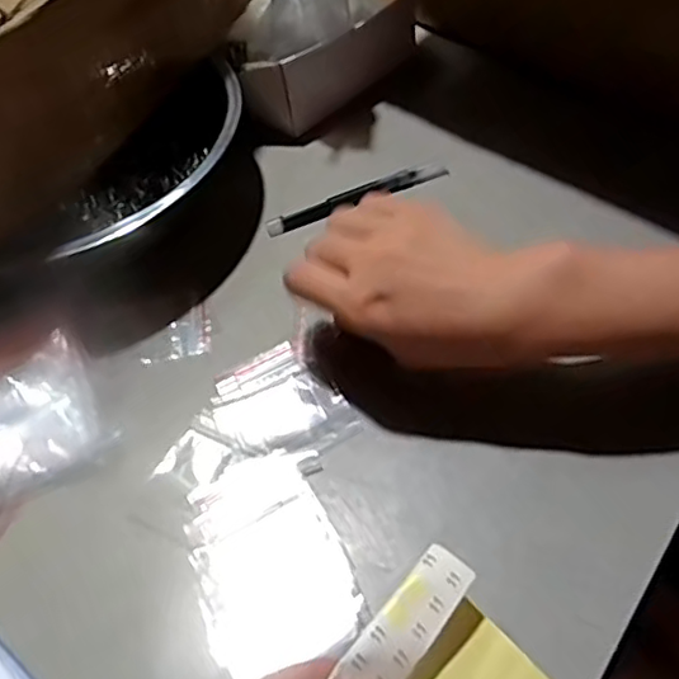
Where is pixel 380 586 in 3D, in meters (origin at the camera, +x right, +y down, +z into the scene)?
(0.020, 0.109, 0.360)

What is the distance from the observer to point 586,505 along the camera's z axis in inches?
14.61

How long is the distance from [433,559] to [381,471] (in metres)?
0.074

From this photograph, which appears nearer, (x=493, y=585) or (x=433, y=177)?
(x=493, y=585)

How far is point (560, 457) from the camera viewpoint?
1.260 feet

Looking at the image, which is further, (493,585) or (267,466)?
(267,466)

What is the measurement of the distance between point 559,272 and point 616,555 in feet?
0.439

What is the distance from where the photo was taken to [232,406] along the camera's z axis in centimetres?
42.1

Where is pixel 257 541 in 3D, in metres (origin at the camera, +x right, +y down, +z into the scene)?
(-0.039, 0.094, 0.378)

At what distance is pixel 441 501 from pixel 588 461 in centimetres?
7.8

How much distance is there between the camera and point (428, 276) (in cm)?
35.4

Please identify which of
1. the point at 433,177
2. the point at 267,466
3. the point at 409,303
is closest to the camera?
the point at 409,303

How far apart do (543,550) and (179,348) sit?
0.230 metres

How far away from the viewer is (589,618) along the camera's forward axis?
34.9cm

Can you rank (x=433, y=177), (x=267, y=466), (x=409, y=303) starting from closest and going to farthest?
(x=409, y=303), (x=267, y=466), (x=433, y=177)

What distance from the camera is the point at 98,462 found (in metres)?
0.406

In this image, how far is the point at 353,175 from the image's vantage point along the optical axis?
1.700 feet

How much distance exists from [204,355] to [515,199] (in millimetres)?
234

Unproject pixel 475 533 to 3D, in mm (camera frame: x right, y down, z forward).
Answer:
(66, 89, 372)

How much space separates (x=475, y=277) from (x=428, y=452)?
101 mm

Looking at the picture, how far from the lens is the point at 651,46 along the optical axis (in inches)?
19.95

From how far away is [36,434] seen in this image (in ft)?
1.336

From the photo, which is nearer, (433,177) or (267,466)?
(267,466)
